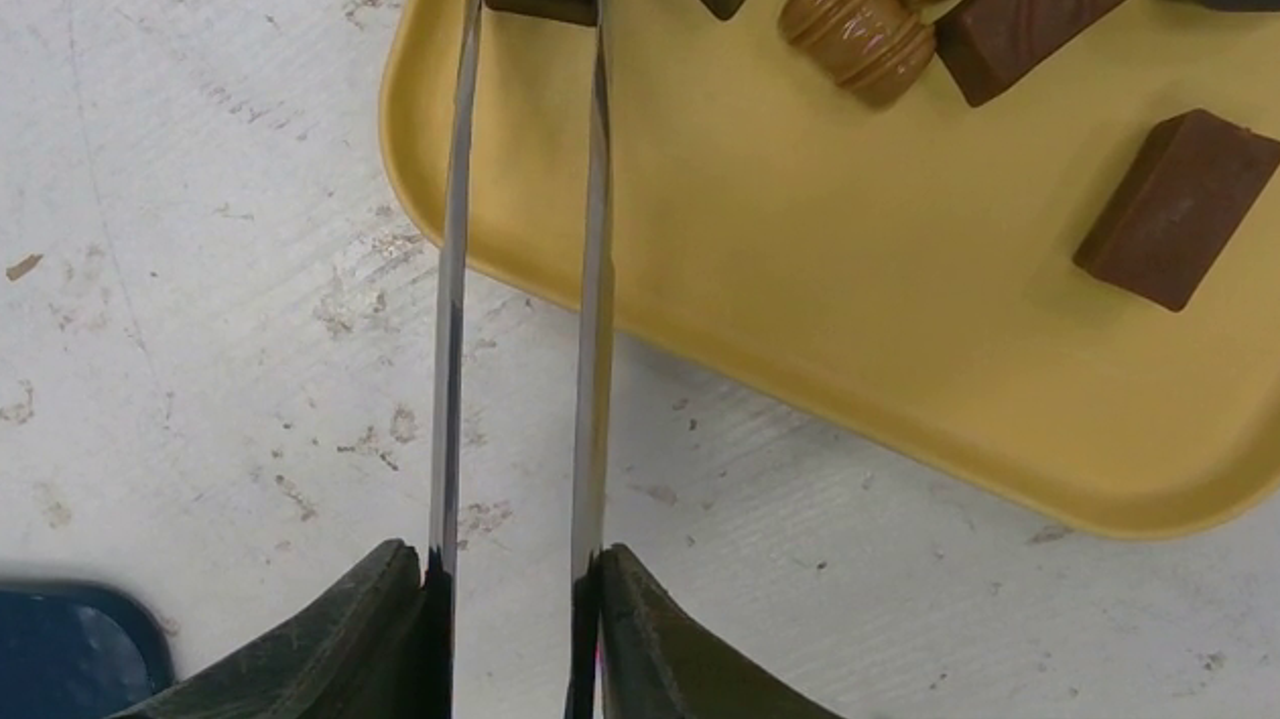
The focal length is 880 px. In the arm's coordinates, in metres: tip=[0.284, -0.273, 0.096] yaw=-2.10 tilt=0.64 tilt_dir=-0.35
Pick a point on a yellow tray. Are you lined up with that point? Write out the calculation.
Yellow tray: at (844, 238)
Going straight down, the gripper lands at: (563, 442)
Error right in the image ~ 0.065 m
Error up in the image ~ 0.052 m
Image right, in the arm's axes = (cos(yaw), sin(yaw)) = (cos(-2.10), sin(-2.10)) = (-0.505, -0.863)
Image up, in the arm's axes = (-sin(yaw), cos(yaw)) = (0.863, -0.505)
Move = error right * image right + error up * image up = 0.065 * (-0.505, -0.863) + 0.052 * (0.863, -0.505) = (0.012, -0.082) m
Target = tip + move = (0.284, -0.273) + (0.012, -0.082) = (0.296, -0.355) m
Distance to move = sqrt(0.012**2 + (-0.082)**2) = 0.083 m
Lined up (within 0.02 m)? 0.083 >= 0.02, so no
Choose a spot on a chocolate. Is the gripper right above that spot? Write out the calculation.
Chocolate: at (1203, 167)
Going straight down, the gripper lands at: (563, 442)
Error right in the image ~ 0.131 m
Error up in the image ~ 0.066 m
Image right, in the arm's axes = (cos(yaw), sin(yaw)) = (cos(-2.10), sin(-2.10)) = (-0.505, -0.863)
Image up, in the arm's axes = (-sin(yaw), cos(yaw)) = (0.863, -0.505)
Move = error right * image right + error up * image up = 0.131 * (-0.505, -0.863) + 0.066 * (0.863, -0.505) = (-0.009, -0.146) m
Target = tip + move = (0.284, -0.273) + (-0.009, -0.146) = (0.275, -0.419) m
Distance to move = sqrt((-0.009)**2 + (-0.146)**2) = 0.146 m
Lined up (within 0.02 m)? 0.146 >= 0.02, so no
